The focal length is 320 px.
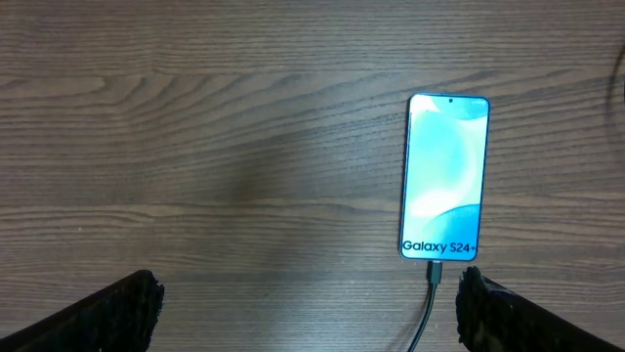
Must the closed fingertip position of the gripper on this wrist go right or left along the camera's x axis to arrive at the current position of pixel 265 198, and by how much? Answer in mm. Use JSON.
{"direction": "left", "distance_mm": 46}

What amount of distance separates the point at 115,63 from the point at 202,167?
0.418ft

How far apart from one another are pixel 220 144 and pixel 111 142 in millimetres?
105

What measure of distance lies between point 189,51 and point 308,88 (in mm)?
116

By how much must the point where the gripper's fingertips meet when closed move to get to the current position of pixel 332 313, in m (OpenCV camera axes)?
(0.020, 0.104, 0.223)

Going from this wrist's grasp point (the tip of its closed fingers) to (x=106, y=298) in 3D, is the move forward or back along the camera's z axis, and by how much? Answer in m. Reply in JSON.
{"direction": "back", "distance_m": 0.021}

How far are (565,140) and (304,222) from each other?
268mm

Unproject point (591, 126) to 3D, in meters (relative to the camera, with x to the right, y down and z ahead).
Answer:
(0.270, -0.049, 0.305)

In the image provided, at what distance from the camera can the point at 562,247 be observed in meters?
0.32

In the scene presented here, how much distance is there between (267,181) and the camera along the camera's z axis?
307 mm

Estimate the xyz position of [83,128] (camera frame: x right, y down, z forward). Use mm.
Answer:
(-221, -46, 302)

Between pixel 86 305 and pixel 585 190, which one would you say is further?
pixel 585 190

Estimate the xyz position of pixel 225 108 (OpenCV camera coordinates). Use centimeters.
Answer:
(-8.4, -6.5, 30.1)

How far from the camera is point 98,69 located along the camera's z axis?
298 mm

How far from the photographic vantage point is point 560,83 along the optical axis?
30.2cm

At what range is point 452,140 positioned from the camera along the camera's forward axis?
0.30m

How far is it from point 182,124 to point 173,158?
0.03 metres

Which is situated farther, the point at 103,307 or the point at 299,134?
the point at 299,134

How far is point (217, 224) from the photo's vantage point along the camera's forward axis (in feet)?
1.02

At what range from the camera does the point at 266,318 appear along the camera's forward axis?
319mm

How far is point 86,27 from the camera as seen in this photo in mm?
295

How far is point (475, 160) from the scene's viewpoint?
298 mm

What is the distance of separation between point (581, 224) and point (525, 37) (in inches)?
7.54

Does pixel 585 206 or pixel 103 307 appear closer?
pixel 103 307

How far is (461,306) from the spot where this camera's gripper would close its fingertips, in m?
0.05
